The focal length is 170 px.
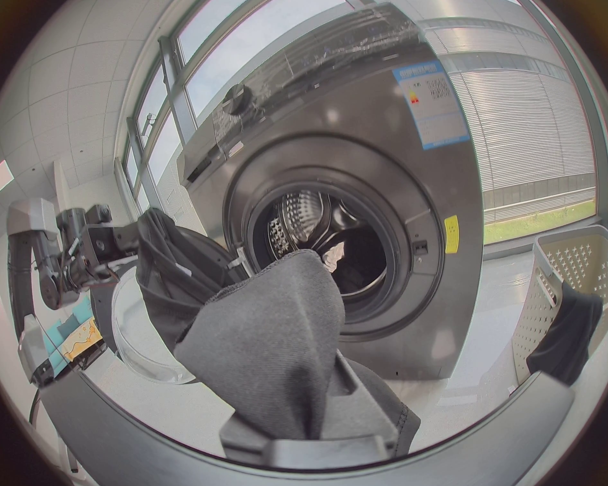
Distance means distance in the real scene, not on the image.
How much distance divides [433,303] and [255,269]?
38.9cm

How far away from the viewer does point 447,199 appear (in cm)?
17.1

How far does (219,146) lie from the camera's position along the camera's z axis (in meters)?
0.274

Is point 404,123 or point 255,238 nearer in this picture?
point 404,123

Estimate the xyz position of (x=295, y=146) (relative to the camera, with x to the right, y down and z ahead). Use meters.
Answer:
(-0.013, -0.147, 0.232)

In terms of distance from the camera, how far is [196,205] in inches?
15.60

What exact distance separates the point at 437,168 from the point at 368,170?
0.091m

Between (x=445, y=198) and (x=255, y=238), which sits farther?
(x=255, y=238)

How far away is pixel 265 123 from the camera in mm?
224

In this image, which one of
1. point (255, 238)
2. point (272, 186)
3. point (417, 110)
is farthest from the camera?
point (255, 238)

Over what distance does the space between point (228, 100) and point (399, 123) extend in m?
0.273

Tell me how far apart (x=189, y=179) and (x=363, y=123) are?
0.415 metres

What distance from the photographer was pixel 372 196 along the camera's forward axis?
222 mm

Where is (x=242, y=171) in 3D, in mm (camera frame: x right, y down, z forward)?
(-117, -135, 291)

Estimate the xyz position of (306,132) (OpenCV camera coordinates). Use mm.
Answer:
(4, -158, 212)

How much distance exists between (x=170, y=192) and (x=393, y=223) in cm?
228.9

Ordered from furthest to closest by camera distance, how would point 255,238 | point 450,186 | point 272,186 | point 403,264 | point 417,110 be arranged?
1. point 255,238
2. point 272,186
3. point 403,264
4. point 450,186
5. point 417,110

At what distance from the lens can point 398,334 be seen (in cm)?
29.7

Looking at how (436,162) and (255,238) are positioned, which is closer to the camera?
(436,162)

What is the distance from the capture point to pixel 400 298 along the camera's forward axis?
268 mm

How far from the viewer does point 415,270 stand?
238 mm

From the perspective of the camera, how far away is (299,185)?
0.257 m

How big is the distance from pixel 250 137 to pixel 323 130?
0.421ft
